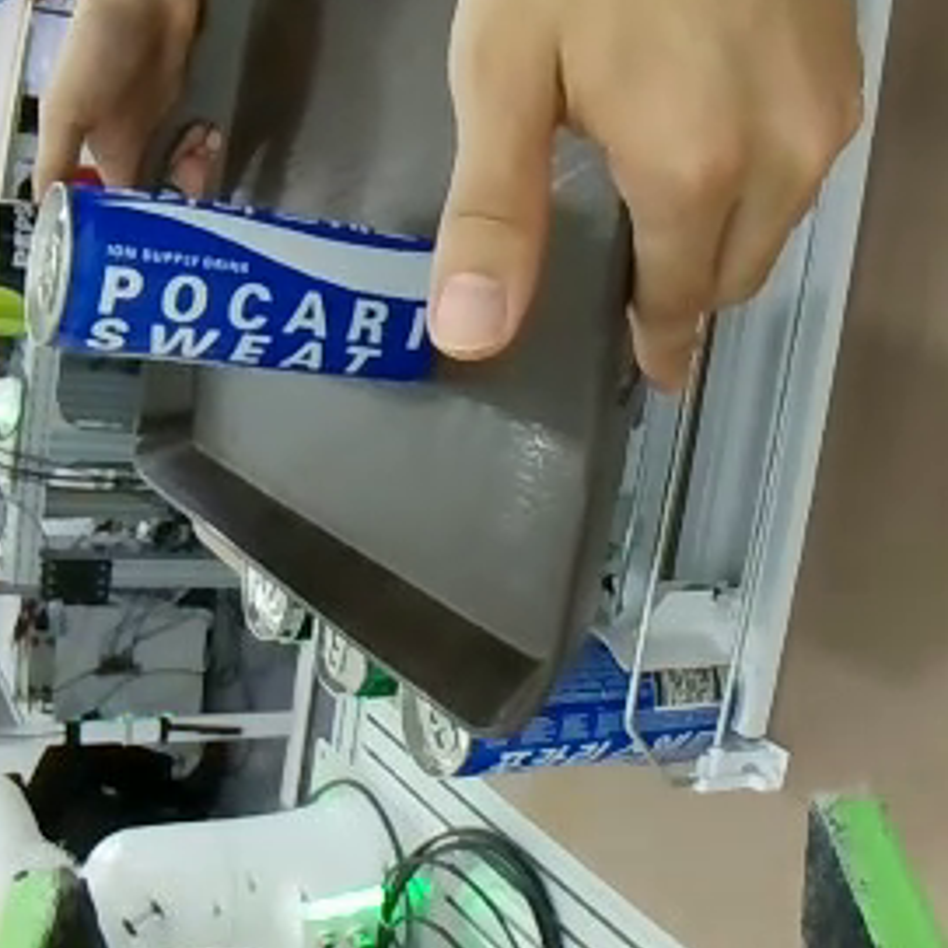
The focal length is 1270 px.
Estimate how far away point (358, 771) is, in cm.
113.7
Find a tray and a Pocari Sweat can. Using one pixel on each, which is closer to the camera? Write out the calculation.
Tray: at (439, 512), depth ≈ 45.0 cm
Pocari Sweat can: at (166, 274), depth ≈ 36.6 cm
Compare the depths: 36.6 < 45.0
Answer: Pocari Sweat can
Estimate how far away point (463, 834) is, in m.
0.965
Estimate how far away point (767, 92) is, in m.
0.286
